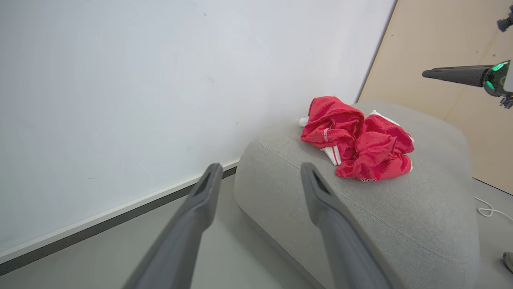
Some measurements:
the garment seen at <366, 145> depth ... 40.9 cm
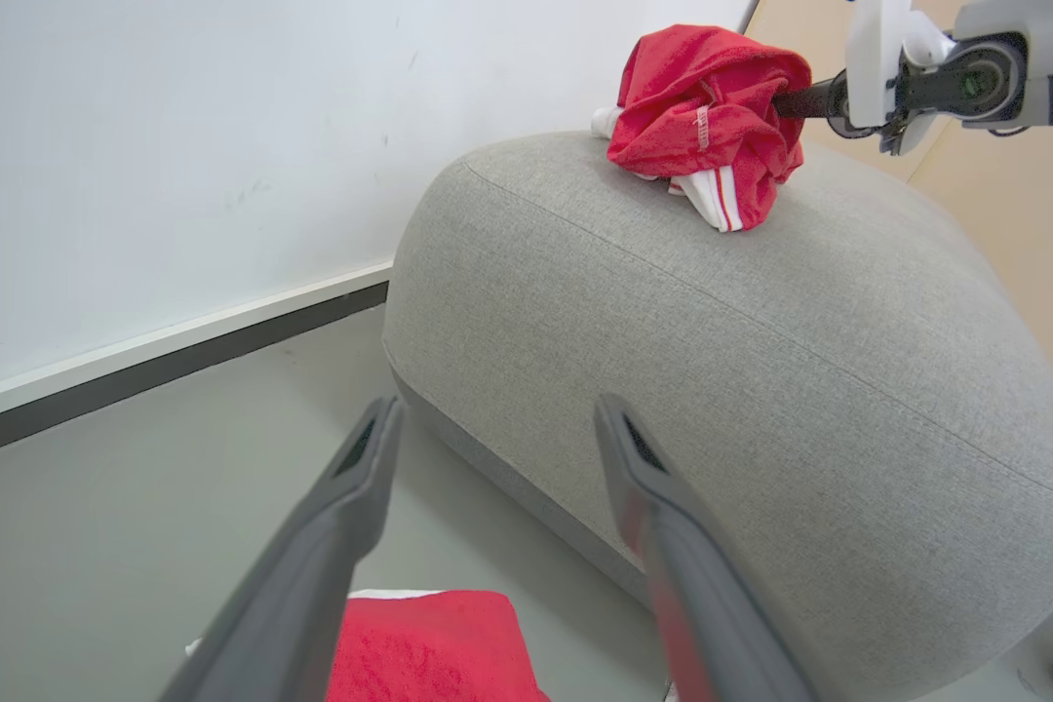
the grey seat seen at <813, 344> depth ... 29.8 cm
